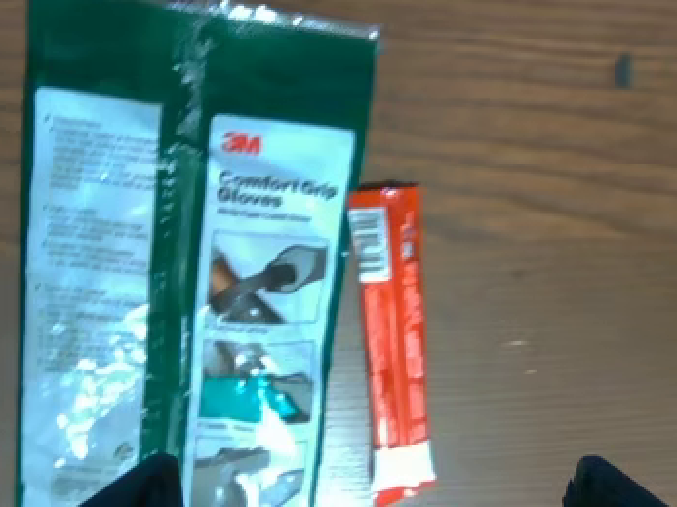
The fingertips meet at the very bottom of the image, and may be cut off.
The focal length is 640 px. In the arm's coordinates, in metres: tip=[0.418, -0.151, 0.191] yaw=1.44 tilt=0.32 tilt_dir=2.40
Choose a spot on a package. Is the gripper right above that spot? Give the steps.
Package: pixel (198, 106)
Where the gripper would land: (287, 259)
Error right in the image ≈ -0.035 m
Error up in the image ≈ 0.064 m
Image right, in the arm's axes = (cos(yaw), sin(yaw)) = (cos(1.44), sin(1.44)) = (0.130, 0.991)
Image up, in the arm's axes = (-sin(yaw), cos(yaw)) = (-0.991, 0.130)
Move = error right · image right + error up · image up = -0.035 · (0.130, 0.991) + 0.064 · (-0.991, 0.130) = (-0.068, -0.026) m
Goal = tip + move = (0.418, -0.151) + (-0.068, -0.026) = (0.350, -0.177) m
Length of the move = √((-0.068)² + (-0.026)²) = 0.073 m
Lined up (within 0.02 m)? 0.073 ≥ 0.02, so no
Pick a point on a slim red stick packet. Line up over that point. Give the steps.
Slim red stick packet: pixel (385, 207)
Where the gripper would land: (287, 259)
Error right in the image ≈ 0.045 m
Error up in the image ≈ 0.022 m
Image right, in the arm's axes = (cos(yaw), sin(yaw)) = (cos(1.44), sin(1.44)) = (0.130, 0.991)
Image up, in the arm's axes = (-sin(yaw), cos(yaw)) = (-0.991, 0.130)
Move = error right · image right + error up · image up = 0.045 · (0.130, 0.991) + 0.022 · (-0.991, 0.130) = (-0.016, 0.047) m
Goal = tip + move = (0.418, -0.151) + (-0.016, 0.047) = (0.402, -0.104) m
Length of the move = √((-0.016)² + 0.047²) = 0.050 m
Lined up before the move (within 0.02 m)? 0.050 ≥ 0.02, so no
